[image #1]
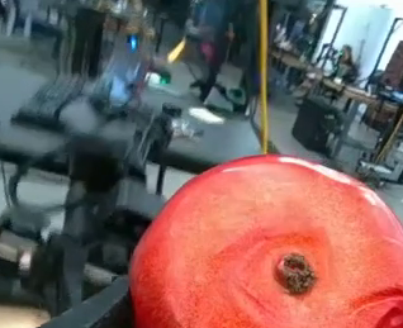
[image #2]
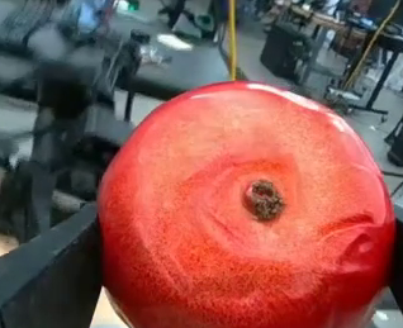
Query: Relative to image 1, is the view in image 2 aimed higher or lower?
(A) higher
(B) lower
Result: B
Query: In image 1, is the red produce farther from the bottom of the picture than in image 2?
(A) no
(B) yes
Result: A
